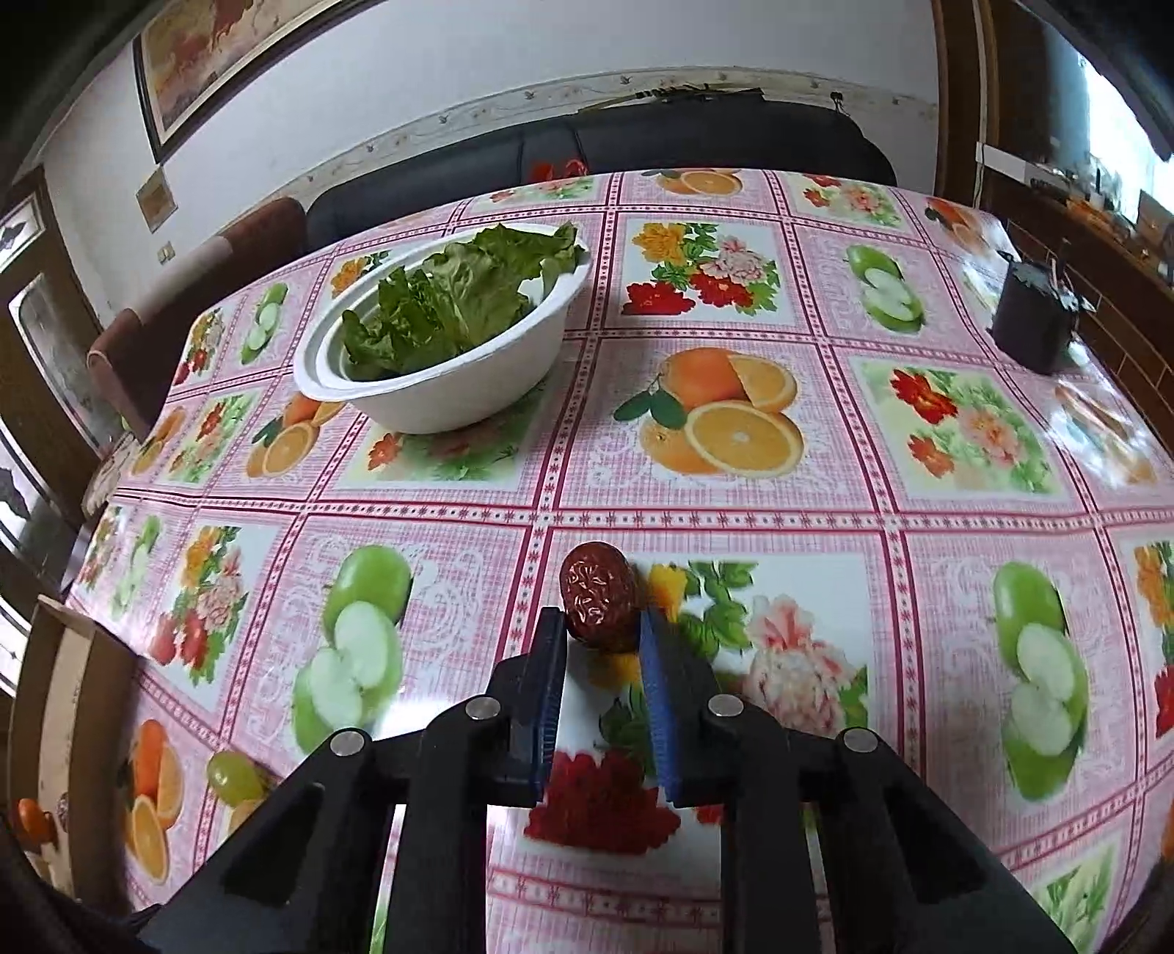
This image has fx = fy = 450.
length estimate for the wrinkled red date @ (596, 581) (inches) ... 1.3
width across the wrinkled red date @ (596, 581) (inches) ... 0.8
sensor-to-wrinkled red date @ (596, 581) distance (inches) ... 4.9
